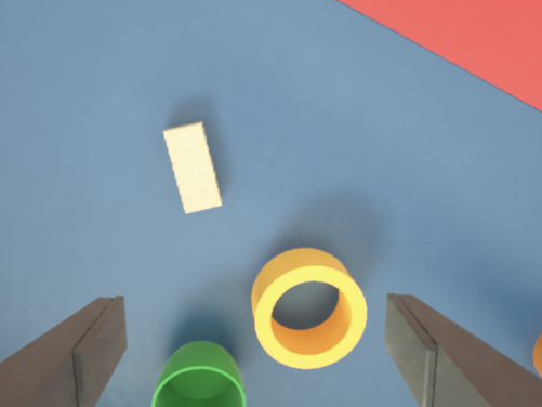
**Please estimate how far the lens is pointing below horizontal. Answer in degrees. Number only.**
75

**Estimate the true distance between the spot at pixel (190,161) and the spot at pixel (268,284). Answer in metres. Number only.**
0.128

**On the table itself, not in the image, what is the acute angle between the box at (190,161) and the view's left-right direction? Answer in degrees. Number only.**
78

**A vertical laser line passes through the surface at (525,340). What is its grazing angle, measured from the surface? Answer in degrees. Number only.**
90

